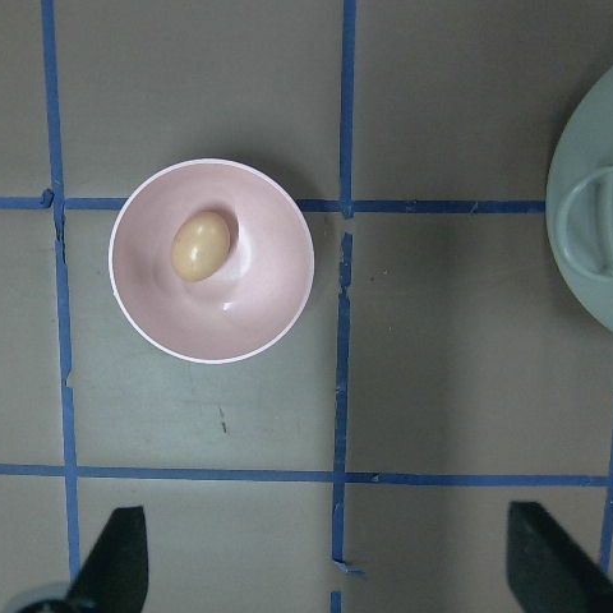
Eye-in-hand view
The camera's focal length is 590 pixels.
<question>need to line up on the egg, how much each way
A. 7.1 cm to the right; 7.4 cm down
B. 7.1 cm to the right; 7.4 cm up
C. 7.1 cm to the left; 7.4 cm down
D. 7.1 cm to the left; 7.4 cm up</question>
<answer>D. 7.1 cm to the left; 7.4 cm up</answer>
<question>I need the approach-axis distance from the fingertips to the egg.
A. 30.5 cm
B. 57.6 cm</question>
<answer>A. 30.5 cm</answer>
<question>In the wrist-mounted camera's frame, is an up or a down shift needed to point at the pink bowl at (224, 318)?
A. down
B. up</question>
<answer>B. up</answer>
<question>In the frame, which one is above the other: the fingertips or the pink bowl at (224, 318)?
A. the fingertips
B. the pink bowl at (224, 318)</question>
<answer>B. the pink bowl at (224, 318)</answer>
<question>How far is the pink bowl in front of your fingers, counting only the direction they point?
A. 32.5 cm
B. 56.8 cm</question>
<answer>A. 32.5 cm</answer>
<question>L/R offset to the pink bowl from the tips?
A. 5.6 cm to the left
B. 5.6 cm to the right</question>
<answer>A. 5.6 cm to the left</answer>
